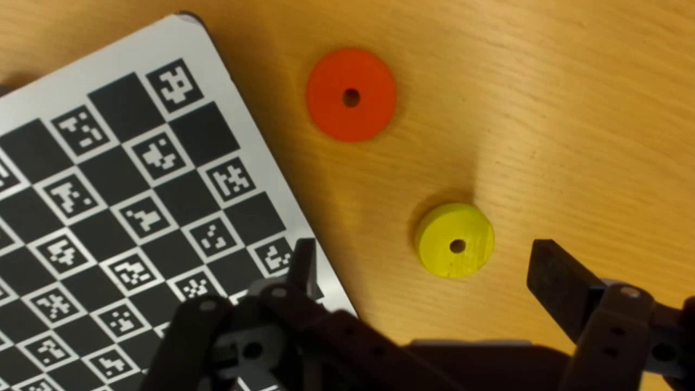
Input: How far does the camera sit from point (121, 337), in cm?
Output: 19.0 cm
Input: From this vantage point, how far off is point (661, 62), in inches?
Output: 6.8 in
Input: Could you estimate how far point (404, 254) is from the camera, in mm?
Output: 199 mm
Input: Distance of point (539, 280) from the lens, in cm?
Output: 15.2 cm
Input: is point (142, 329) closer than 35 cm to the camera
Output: yes
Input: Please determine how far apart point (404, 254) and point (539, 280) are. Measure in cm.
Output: 6.5 cm
